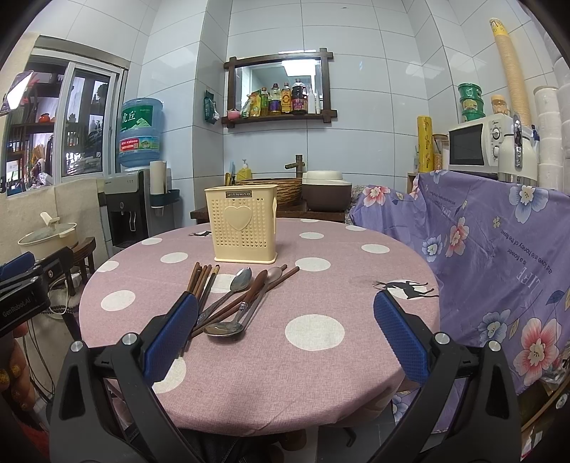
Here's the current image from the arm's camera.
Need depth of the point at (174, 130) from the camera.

It's about 41.7 in away.

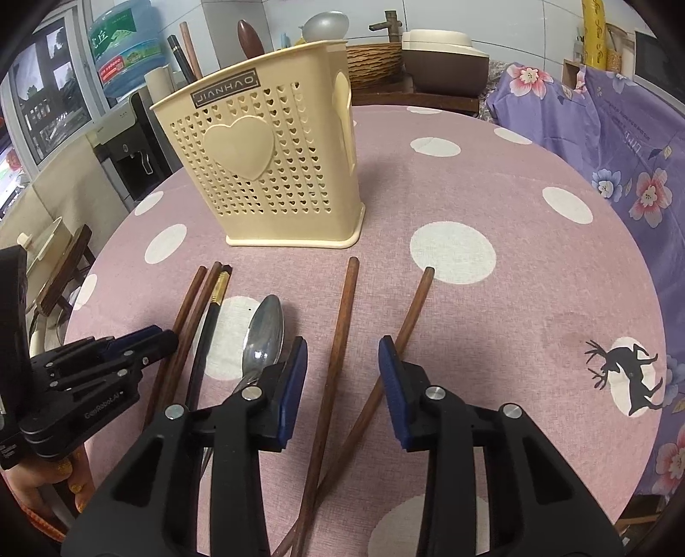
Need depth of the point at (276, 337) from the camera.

It's about 5.9 in away.

